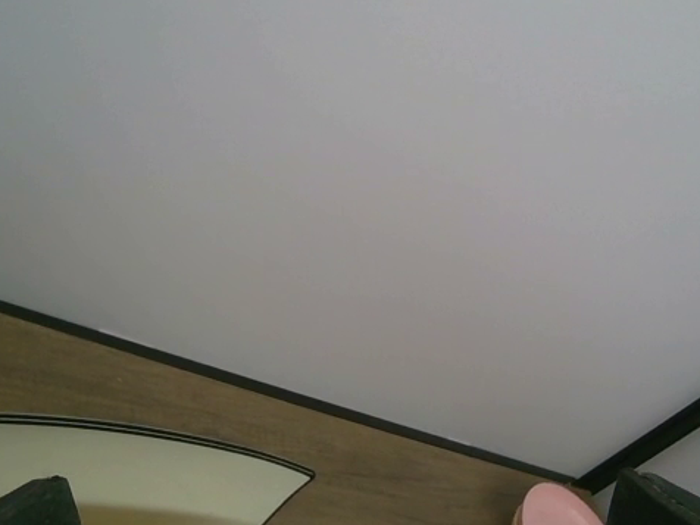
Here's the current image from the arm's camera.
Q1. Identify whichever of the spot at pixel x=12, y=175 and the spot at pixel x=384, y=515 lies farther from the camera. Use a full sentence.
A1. Between the spot at pixel x=12, y=175 and the spot at pixel x=384, y=515, the one lying at greater depth is the spot at pixel x=384, y=515.

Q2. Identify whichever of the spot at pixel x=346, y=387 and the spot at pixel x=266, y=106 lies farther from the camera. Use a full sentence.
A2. Between the spot at pixel x=346, y=387 and the spot at pixel x=266, y=106, the one lying at greater depth is the spot at pixel x=346, y=387.

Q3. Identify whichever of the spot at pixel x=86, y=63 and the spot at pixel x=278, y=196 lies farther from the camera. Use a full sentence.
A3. Between the spot at pixel x=86, y=63 and the spot at pixel x=278, y=196, the one lying at greater depth is the spot at pixel x=278, y=196.

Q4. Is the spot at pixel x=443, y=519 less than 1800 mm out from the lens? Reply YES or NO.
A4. YES

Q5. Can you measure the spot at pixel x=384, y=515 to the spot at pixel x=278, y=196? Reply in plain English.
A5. Straight-line distance, the spot at pixel x=384, y=515 to the spot at pixel x=278, y=196: 390 mm.

